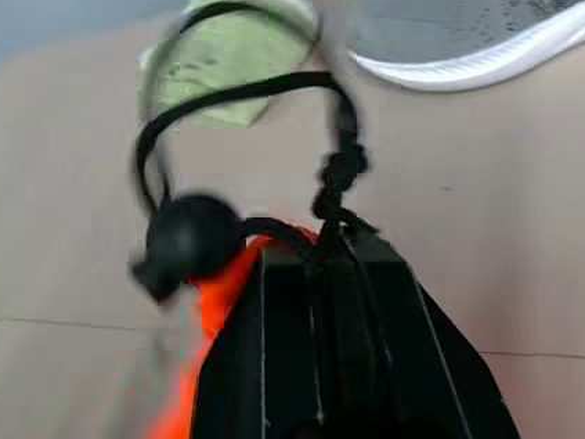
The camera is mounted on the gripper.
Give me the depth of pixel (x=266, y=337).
6.7 cm or so.
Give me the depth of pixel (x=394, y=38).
37.0 cm or so.
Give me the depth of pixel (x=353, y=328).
6.9 cm or so.
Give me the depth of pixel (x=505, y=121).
34.7 cm or so.
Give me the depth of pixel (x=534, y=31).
33.3 cm or so.
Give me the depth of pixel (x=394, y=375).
6.4 cm or so.
